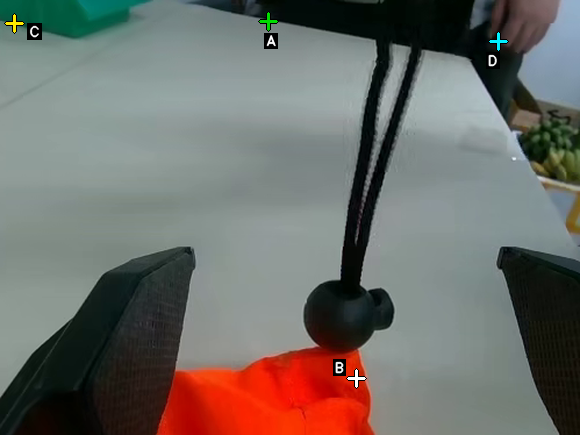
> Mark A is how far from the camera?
Approx. 741 mm.
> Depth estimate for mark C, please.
Approx. 462 mm.
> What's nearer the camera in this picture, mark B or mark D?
Mark B.
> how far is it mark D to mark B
Approx. 705 mm.
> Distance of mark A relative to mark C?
Approx. 386 mm.
